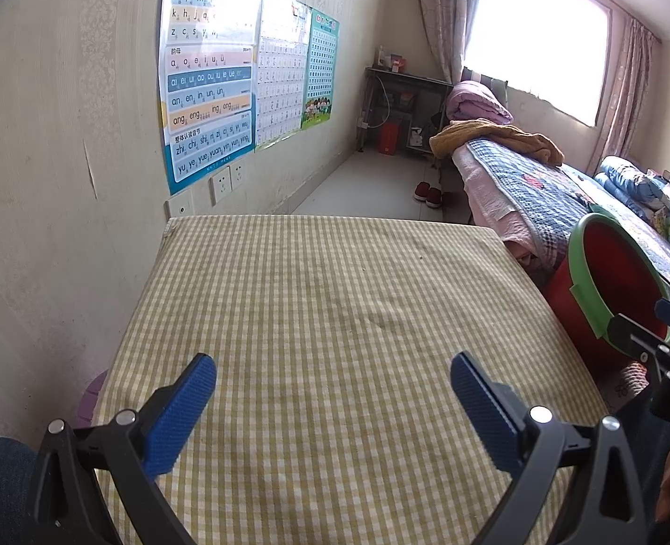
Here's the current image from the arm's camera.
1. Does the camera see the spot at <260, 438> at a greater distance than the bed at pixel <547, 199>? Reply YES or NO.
NO
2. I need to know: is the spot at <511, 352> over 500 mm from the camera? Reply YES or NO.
NO
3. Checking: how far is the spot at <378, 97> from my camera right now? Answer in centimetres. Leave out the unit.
209.1
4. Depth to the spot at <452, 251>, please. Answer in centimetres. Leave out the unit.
41.4
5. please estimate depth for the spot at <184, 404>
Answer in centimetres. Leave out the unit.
7.9
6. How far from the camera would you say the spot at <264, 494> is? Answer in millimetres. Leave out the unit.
157
